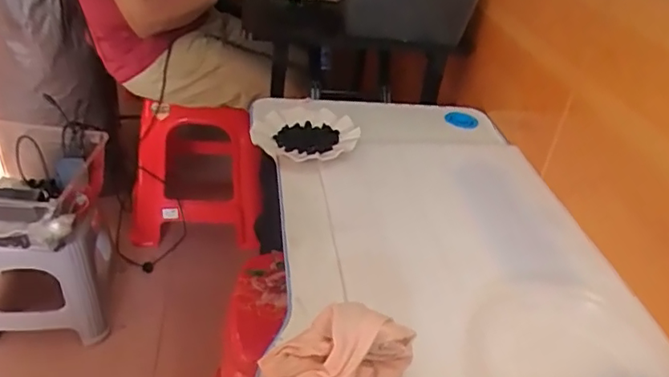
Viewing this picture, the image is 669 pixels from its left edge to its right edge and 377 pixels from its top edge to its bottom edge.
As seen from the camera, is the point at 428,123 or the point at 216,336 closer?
the point at 428,123

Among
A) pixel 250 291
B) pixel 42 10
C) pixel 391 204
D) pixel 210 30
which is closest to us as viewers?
pixel 391 204

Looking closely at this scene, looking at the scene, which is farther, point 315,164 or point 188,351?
point 188,351

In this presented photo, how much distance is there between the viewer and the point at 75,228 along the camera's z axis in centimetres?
130.6

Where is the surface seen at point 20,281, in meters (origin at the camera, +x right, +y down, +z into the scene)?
(-0.731, 0.217, 1.315)

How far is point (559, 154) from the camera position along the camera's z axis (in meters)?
0.91

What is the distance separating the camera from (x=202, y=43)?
141.7 cm

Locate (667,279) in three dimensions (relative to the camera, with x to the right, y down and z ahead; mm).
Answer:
(406, 111, 688)

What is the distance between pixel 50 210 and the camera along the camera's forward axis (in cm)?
122.8

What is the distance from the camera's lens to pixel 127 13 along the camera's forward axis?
4.416 ft

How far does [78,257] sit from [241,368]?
23.15 inches

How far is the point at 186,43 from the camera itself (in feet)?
4.49

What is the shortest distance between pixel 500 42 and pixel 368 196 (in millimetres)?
590

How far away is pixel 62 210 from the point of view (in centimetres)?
125.8

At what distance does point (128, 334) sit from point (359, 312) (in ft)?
3.42

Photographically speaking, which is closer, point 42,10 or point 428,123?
point 428,123

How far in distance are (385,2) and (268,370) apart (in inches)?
30.37

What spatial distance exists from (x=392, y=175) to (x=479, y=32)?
49.4 centimetres

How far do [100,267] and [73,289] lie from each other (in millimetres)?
352

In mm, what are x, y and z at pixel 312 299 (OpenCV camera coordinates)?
(-29, 145, 736)

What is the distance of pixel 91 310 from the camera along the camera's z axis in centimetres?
136.6

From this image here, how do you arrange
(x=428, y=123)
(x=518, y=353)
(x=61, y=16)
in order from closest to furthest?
1. (x=518, y=353)
2. (x=428, y=123)
3. (x=61, y=16)

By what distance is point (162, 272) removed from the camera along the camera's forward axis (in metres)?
1.71
